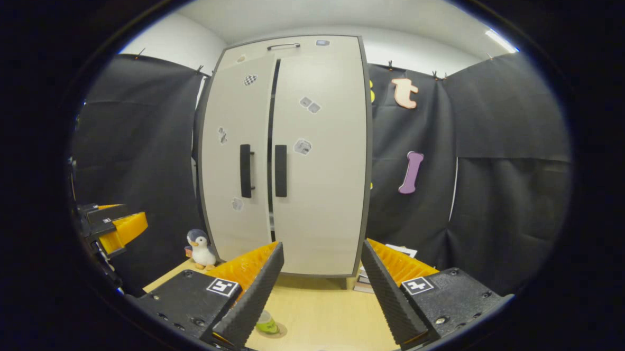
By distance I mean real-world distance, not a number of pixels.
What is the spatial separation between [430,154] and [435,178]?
180 millimetres

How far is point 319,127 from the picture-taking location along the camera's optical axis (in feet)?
1.279

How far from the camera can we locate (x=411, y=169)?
0.921 meters

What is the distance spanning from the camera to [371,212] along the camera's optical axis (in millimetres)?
976

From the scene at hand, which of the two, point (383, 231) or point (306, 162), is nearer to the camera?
point (306, 162)

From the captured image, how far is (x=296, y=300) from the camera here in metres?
0.457

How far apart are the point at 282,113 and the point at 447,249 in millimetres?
1407

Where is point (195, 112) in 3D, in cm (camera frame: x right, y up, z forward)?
(-91.7, 55.9, 99.8)

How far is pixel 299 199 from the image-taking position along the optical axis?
0.407 meters

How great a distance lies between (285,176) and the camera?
393 millimetres

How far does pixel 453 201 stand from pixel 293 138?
1161 mm

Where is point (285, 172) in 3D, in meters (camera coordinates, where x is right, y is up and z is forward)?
(-0.063, 0.007, 0.391)

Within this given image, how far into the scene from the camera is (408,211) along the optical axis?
3.108 feet

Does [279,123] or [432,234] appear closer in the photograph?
[279,123]

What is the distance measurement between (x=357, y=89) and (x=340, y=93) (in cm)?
5.4

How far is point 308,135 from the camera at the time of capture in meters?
0.388
